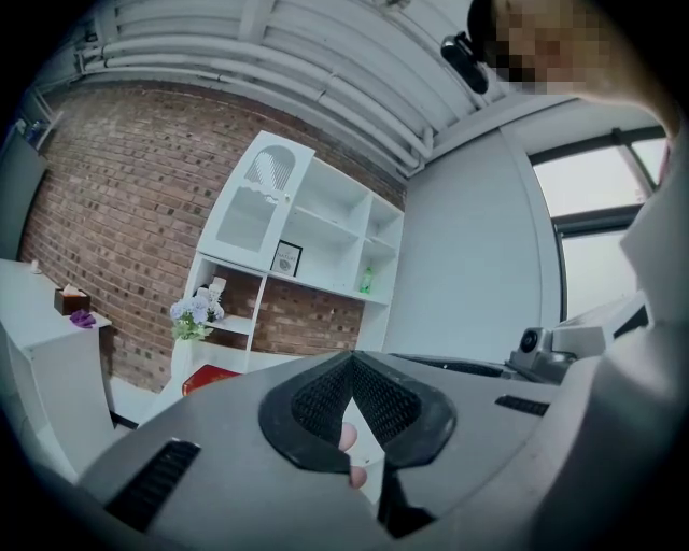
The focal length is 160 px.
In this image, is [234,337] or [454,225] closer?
[234,337]

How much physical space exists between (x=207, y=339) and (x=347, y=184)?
1152 millimetres

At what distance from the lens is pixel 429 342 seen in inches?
39.65

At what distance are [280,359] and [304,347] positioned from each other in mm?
177

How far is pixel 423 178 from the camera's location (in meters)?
1.411

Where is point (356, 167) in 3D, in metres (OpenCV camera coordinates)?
(0.077, -0.916, 1.261)

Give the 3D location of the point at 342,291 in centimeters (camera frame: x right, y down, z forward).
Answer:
(-2.6, 9.0, 81.0)

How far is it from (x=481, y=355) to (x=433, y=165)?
167.6 cm

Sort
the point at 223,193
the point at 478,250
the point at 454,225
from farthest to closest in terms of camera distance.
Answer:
the point at 454,225, the point at 478,250, the point at 223,193

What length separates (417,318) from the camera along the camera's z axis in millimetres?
1137

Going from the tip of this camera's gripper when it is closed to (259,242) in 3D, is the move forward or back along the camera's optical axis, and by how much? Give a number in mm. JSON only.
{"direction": "forward", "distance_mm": 485}

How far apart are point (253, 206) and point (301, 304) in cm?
61.5

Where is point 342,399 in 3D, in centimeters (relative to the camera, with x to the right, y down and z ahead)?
(-0.3, 8.5, 9.2)

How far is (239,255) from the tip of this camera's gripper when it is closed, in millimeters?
618

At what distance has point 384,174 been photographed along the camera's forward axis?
4.686 ft

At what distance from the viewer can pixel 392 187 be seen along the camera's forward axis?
4.788ft

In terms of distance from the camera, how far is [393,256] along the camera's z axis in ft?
3.309

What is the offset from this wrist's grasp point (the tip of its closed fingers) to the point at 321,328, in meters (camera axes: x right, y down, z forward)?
(-0.182, 0.312, 0.916)

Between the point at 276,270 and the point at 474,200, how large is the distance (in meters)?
1.419

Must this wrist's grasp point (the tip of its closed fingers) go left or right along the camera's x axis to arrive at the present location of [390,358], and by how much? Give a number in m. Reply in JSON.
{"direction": "right", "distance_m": 0.020}

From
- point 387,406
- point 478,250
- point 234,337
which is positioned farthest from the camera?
point 478,250

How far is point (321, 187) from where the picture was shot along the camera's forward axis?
0.937 metres

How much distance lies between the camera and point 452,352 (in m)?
0.862

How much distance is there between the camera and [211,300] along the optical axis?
48.5 cm

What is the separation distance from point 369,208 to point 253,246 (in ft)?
2.139

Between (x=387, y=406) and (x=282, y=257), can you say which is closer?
(x=387, y=406)
